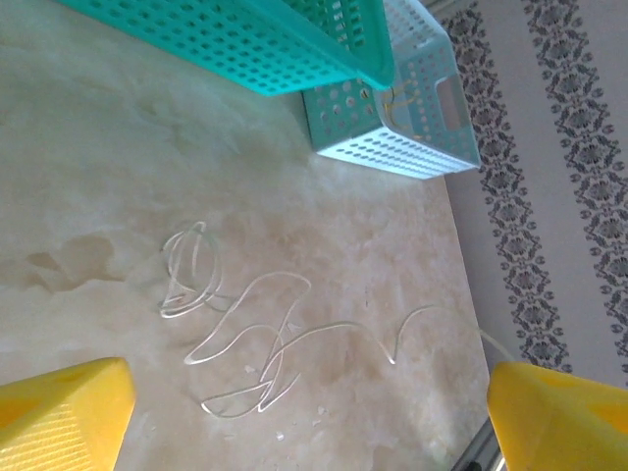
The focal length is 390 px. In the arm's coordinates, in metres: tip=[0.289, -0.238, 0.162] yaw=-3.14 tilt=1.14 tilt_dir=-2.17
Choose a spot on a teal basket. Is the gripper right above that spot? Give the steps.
Teal basket: pixel (273, 46)
Going straight down, the gripper lands at: (68, 385)
Error right in the image ≈ 0.045 m
Error up in the image ≈ 0.201 m
Image right, in the arm's axes = (cos(yaw), sin(yaw)) = (cos(-3.14), sin(-3.14)) = (-1.000, -0.002)
Image up, in the arm's axes = (-sin(yaw), cos(yaw)) = (0.002, -1.000)
Move = error right * image right + error up * image up = 0.045 * (-1.000, -0.002) + 0.201 * (0.002, -1.000) = (-0.045, -0.201) m
Goal = tip + move = (0.289, -0.238) + (-0.045, -0.201) = (0.244, -0.439) m
Distance to move = sqrt((-0.045)^2 + (-0.201)^2) = 0.206 m
Lined up (within 0.02 m)? 0.206 >= 0.02, so no
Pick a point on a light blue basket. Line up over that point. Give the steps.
Light blue basket: pixel (356, 134)
Going straight down, the gripper lands at: (68, 385)
Error right in the image ≈ 0.163 m
Error up in the image ≈ 0.210 m
Image right, in the arm's axes = (cos(yaw), sin(yaw)) = (cos(-3.14), sin(-3.14)) = (-1.000, -0.002)
Image up, in the arm's axes = (-sin(yaw), cos(yaw)) = (0.002, -1.000)
Move = error right * image right + error up * image up = 0.163 * (-1.000, -0.002) + 0.210 * (0.002, -1.000) = (-0.163, -0.210) m
Goal = tip + move = (0.289, -0.238) + (-0.163, -0.210) = (0.126, -0.448) m
Distance to move = sqrt((-0.163)^2 + (-0.210)^2) = 0.266 m
Lined up before the move (within 0.02 m)? 0.266 >= 0.02, so no
